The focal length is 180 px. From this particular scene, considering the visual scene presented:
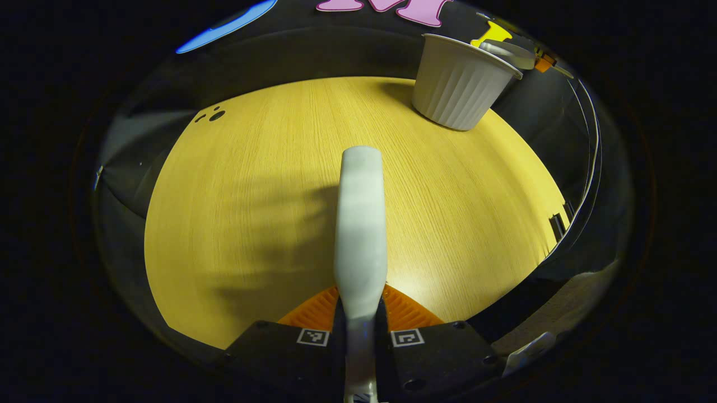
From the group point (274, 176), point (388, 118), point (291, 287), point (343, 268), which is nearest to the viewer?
point (343, 268)

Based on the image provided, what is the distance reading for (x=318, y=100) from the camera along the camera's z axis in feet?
1.201

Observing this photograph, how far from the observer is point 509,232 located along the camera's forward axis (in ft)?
0.736

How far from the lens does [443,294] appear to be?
17.7 centimetres

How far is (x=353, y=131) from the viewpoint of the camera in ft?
0.993

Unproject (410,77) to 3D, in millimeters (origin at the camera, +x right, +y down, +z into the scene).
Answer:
(209, -571, 514)

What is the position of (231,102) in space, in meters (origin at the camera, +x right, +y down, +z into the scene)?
(-0.424, -0.391, 0.390)

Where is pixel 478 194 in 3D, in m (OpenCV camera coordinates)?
(0.206, -0.020, 0.255)

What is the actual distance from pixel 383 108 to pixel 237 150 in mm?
328

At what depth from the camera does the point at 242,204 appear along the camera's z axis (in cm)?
21.6

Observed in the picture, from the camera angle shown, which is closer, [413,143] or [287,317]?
[287,317]

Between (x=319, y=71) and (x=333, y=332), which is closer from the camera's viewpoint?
(x=333, y=332)

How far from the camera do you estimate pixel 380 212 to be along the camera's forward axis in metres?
0.122

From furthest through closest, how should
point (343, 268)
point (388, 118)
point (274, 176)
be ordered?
point (388, 118) > point (274, 176) > point (343, 268)

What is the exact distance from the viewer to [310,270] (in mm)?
184

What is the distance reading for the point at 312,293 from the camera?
171 mm

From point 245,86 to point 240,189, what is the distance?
0.509 m

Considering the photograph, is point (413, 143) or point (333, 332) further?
point (413, 143)

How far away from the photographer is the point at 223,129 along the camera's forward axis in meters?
0.307

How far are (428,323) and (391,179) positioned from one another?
214mm

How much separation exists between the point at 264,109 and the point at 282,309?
0.468m

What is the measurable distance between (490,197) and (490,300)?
19.6cm

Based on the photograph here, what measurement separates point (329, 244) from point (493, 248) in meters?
0.242
